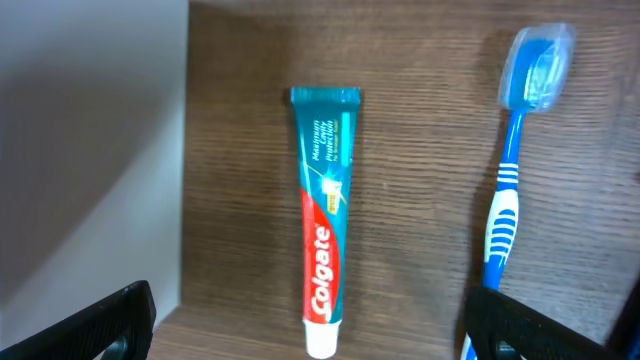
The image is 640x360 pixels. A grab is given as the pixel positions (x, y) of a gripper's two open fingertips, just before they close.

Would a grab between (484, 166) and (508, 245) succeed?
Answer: No

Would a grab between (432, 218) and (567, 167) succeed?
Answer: Yes

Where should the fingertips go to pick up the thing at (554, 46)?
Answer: [[469, 81], [570, 105]]

